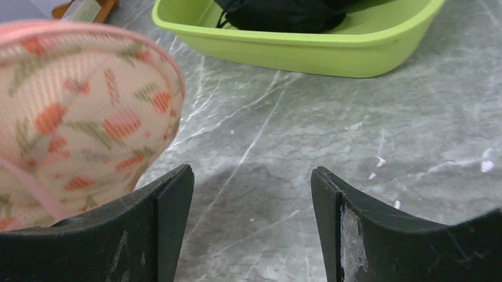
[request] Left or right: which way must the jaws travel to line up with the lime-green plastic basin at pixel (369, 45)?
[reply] right
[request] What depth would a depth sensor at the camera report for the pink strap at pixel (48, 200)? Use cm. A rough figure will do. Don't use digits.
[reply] eighteen centimetres
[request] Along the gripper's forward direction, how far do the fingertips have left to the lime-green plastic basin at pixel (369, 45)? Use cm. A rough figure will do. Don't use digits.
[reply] twelve centimetres
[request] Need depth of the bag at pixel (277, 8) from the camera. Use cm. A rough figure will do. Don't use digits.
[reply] thirty centimetres
